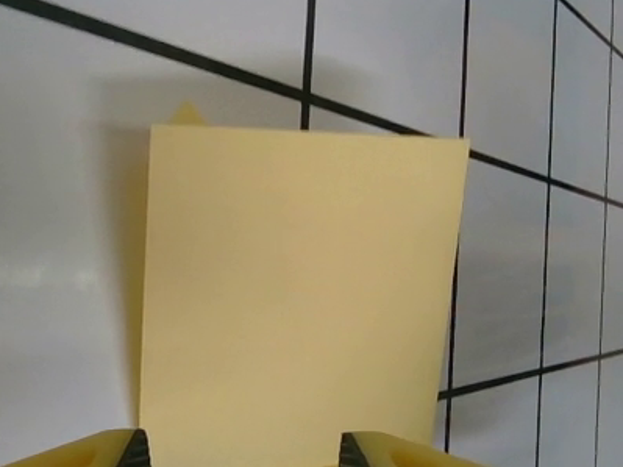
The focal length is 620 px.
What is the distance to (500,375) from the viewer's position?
0.299 metres

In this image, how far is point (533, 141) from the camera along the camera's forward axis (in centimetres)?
32.4

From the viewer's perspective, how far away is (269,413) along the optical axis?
170 millimetres

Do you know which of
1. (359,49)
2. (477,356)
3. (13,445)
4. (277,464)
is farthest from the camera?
(477,356)

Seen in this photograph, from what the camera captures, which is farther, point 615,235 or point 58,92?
point 615,235

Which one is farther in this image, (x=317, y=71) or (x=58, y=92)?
(x=317, y=71)

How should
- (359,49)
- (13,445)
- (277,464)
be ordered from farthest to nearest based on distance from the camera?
(359,49) → (277,464) → (13,445)

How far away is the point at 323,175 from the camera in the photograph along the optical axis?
170 millimetres

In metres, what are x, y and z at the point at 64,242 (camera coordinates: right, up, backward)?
(-0.053, -0.002, -0.127)

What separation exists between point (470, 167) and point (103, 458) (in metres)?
0.223

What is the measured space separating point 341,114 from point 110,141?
88 mm

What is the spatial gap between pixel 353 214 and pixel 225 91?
5.0cm

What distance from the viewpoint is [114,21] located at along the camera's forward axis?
0.135 meters

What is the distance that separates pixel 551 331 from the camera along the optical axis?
349 mm

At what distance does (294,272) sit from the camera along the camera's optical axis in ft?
0.555

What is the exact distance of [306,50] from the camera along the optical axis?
188mm

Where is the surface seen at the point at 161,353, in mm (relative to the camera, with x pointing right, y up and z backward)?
(-36, -29, -145)

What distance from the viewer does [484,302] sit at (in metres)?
0.284

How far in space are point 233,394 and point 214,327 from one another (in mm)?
20

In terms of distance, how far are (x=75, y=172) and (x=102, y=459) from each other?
0.071 m

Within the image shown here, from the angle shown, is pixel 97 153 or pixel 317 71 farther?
pixel 317 71

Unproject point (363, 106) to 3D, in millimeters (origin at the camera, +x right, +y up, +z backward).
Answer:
(17, 42, -211)

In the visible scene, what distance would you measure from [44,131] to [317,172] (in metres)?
0.073
